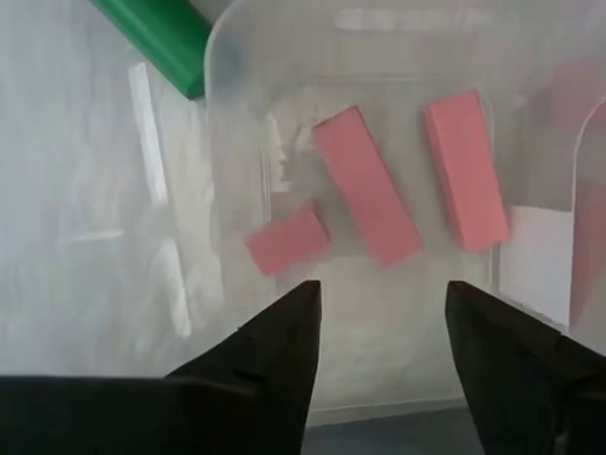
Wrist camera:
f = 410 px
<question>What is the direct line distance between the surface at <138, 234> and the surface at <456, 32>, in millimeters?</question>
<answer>190mm</answer>
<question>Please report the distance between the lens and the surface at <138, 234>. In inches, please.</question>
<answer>8in</answer>
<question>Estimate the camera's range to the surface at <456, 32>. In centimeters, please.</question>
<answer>20cm</answer>
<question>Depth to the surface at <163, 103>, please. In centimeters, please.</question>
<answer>20cm</answer>
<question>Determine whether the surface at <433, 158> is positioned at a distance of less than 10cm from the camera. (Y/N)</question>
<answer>N</answer>
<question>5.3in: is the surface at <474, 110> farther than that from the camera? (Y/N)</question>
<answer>Y</answer>
